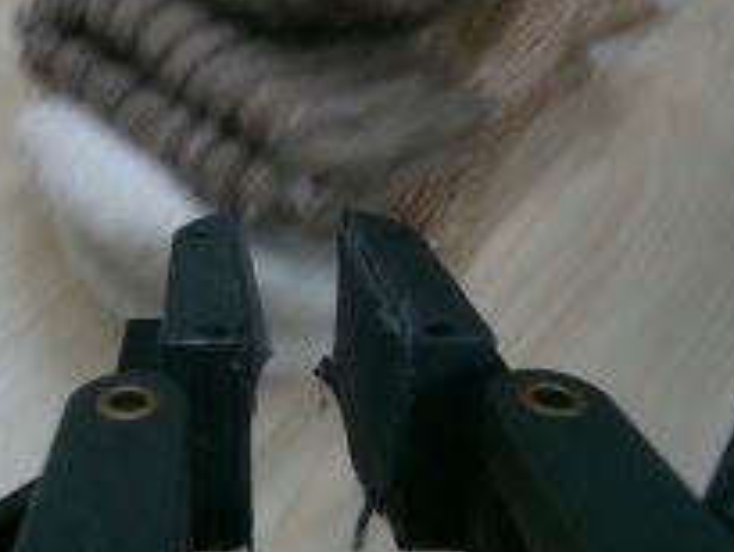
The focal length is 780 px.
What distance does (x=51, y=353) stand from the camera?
155 millimetres

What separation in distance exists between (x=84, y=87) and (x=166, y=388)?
0.086 meters

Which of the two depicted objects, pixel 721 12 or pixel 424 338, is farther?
pixel 721 12

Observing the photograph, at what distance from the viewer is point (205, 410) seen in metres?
0.073

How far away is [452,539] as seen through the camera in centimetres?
8.1

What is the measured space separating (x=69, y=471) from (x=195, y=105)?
0.231 ft

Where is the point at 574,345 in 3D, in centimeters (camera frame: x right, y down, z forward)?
(5.0, 1.7, 20.7)

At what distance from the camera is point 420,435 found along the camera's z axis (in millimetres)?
77

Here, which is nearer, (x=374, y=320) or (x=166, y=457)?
(x=166, y=457)

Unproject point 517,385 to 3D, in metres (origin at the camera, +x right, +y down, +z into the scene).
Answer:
(0.013, 0.010, 0.074)

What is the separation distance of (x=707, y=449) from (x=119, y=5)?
0.170m

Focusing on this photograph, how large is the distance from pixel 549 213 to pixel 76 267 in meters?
0.132

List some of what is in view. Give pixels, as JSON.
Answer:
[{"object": "socks", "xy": [313, 62]}]

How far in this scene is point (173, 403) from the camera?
6.7 cm

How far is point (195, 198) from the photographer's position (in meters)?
0.121

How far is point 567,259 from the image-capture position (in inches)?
8.67

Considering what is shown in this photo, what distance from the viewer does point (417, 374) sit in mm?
75

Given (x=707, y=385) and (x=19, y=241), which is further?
(x=707, y=385)
